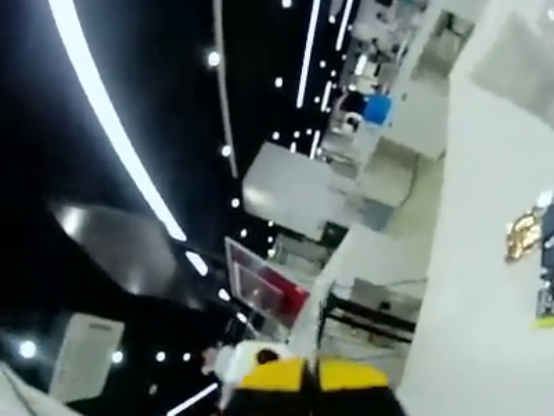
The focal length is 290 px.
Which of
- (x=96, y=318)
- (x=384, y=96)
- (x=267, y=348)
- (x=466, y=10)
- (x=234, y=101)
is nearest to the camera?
(x=267, y=348)

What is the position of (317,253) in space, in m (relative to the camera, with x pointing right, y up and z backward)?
(0.775, -0.857, -5.446)

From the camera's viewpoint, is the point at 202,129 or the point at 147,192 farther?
the point at 202,129

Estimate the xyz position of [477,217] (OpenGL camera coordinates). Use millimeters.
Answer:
(332, -10, -401)

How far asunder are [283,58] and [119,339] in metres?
4.652

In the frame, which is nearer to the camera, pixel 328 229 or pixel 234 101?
pixel 234 101

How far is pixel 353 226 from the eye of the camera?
6.926ft

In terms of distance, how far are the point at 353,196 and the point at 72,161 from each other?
3.760 metres

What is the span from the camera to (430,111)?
89.87 inches

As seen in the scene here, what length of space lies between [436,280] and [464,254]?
91 millimetres

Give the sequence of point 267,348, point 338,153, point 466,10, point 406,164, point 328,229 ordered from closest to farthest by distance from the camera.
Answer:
point 267,348 → point 466,10 → point 406,164 → point 328,229 → point 338,153

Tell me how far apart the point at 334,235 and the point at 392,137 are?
7.550 ft

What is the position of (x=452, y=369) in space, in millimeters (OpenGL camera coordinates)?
(231, -216, -292)

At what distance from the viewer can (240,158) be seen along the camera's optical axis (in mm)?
4801

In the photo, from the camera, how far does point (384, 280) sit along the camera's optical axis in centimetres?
189.2

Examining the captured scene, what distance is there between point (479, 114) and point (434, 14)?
2.094 meters

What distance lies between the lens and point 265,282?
0.687 m

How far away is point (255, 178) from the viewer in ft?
16.143

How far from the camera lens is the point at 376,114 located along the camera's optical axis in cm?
282.3

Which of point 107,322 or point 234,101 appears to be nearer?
point 107,322

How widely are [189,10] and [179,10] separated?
13.2 cm

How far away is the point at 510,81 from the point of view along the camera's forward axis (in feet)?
0.391

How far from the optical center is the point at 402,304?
1912 mm
